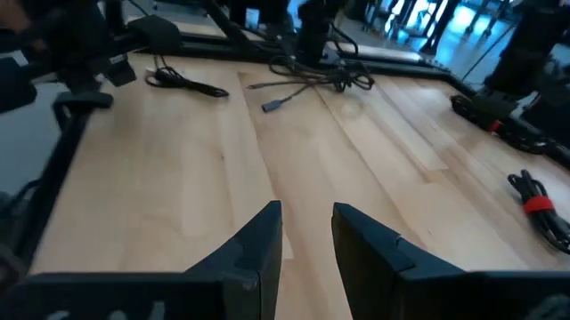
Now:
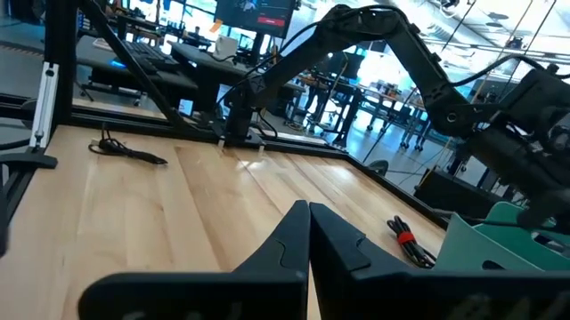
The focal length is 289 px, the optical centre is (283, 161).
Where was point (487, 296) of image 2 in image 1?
on the gripper
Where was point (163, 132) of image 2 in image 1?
[224, 55]
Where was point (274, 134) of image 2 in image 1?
[354, 49]
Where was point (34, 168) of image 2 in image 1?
[89, 108]
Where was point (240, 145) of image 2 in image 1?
[313, 67]
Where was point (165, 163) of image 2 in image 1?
[226, 95]
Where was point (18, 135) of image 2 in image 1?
hidden
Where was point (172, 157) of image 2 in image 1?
[235, 87]
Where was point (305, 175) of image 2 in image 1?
[393, 104]
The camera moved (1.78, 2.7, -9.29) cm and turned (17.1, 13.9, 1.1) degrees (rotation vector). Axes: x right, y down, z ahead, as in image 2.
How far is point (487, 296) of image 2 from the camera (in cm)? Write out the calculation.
Match in image 1: it moves with the camera, so can't triangulate
Estimated depth ~ 3.5 cm
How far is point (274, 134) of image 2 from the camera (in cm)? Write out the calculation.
Match in image 1: (354, 49)
Lens distortion: small
Without the rotation = (354, 49) rotated by (-17.1, -13.9, -1.1) degrees = (279, 142)
Disparity in y = 142 - 134 = 8 px, too small to triangulate
Estimated depth ~ 83.8 cm
